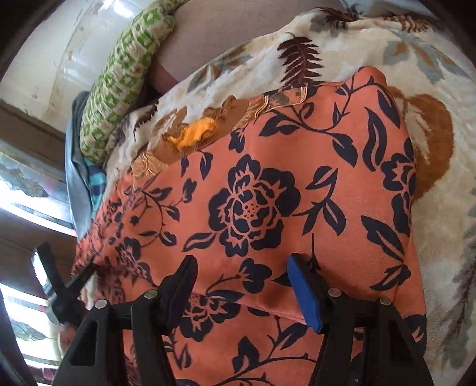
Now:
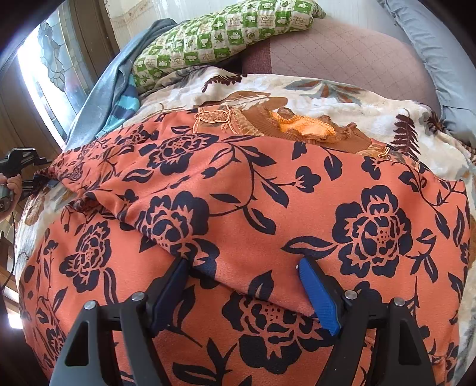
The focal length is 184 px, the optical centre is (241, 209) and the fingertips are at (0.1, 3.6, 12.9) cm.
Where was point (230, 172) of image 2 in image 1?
[146, 216]
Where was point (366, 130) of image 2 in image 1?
[250, 89]
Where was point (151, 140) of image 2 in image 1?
[119, 207]
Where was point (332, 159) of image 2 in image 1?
[205, 157]
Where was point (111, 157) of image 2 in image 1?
[103, 233]
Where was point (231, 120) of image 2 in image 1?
[149, 165]
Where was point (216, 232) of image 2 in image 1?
[146, 255]
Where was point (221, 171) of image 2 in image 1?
[141, 217]
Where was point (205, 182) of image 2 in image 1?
[134, 228]
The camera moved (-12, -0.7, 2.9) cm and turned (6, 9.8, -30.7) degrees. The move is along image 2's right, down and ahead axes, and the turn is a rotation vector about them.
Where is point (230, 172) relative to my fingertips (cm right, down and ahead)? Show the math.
Same point in image 1: (146, 216)
Lens distortion: too large to triangulate
Depth ≈ 13.9 cm
Right of the camera = (x - centre x) * depth / focal length = (230 - 241) * 13.9 / 184 = -0.8 cm
Down from the camera = (y - centre y) * depth / focal length = (172 - 209) * 13.9 / 184 = -2.8 cm
Offset = (right, down, depth) - fingertips = (-0.8, -2.8, 13.9) - (0.1, 3.6, 12.9) = (-0.9, -6.4, 1.0) cm
Between the fingers? no
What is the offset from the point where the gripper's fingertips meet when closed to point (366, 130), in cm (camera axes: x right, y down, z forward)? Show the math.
Same point in image 1: (250, 89)
Lens distortion: too large to triangulate
Depth ≈ 18.9 cm
Right of the camera ≈ 16.8 cm
Down from the camera ≈ -10.7 cm
Offset = (right, down, depth) - fingertips = (16.8, -10.7, 18.9) - (0.1, 3.6, 12.9) = (16.7, -14.3, 6.0) cm
Between the fingers? no
